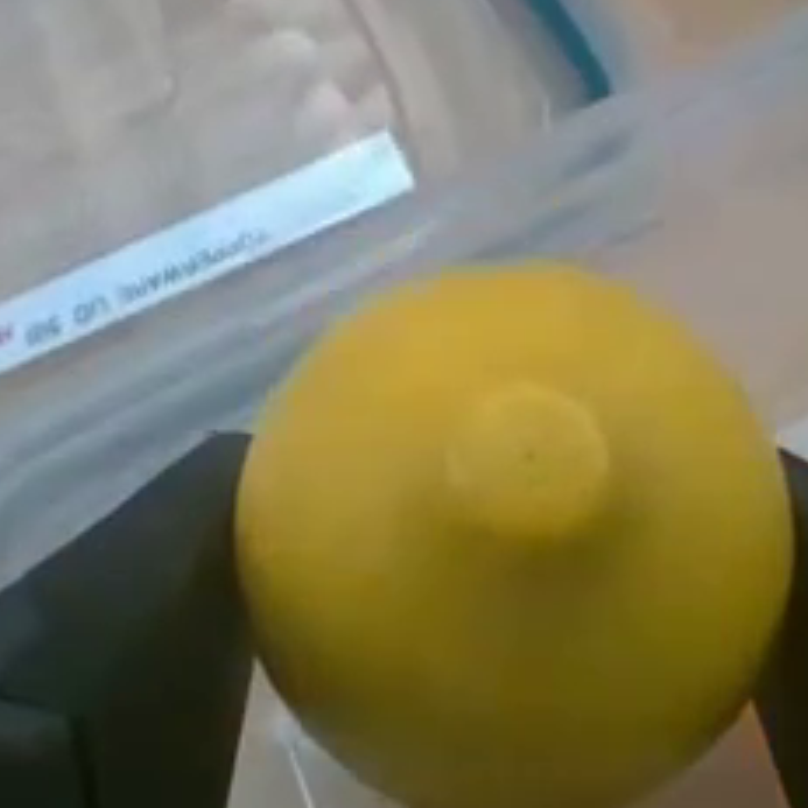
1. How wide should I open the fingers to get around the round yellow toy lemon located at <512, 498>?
4.2 cm
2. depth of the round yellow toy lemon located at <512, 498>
7.5 cm
